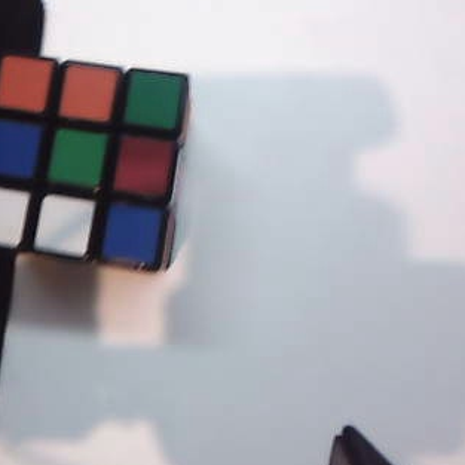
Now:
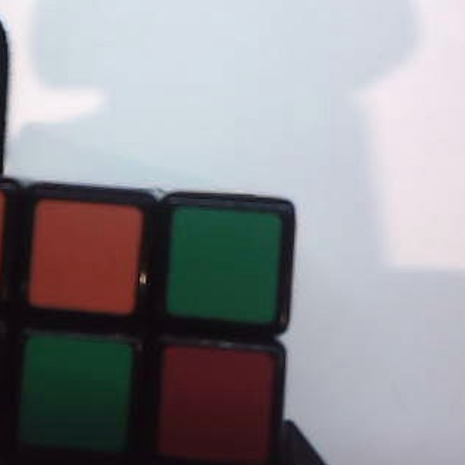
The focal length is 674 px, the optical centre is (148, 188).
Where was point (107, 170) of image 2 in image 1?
hidden
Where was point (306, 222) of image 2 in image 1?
[210, 121]
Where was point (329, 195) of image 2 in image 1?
[224, 105]
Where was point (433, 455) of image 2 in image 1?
[281, 262]
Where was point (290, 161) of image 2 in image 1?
[202, 85]
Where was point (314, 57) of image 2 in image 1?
[218, 25]
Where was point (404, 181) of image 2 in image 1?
[269, 99]
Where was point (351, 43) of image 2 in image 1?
[240, 18]
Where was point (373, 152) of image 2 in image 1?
[251, 81]
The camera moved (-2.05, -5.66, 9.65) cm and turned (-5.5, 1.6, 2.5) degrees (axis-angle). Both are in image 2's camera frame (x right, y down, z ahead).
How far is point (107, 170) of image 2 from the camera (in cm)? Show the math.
In image 1: hidden, so can't triangulate
Depth by eye ~ 15.1 cm
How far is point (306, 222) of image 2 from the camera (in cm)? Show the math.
In image 1: (210, 121)
Lens distortion: small
Without the rotation = (210, 121) rotated by (5.5, -1.6, -2.5) degrees = (187, 53)
Disparity in y = 53 - 222 = -169 px
Pixels from centre = 53 - 188 = -135 px
Depth = (focal length * move down - pixels from centre * move ahead) / disparity = (674 * (-5.66) - (-135) * 9.65) / (-169) = (-3814.84 - (-1302.75)) / (-169) = -2512.09 / (-169) = 14.9 cm
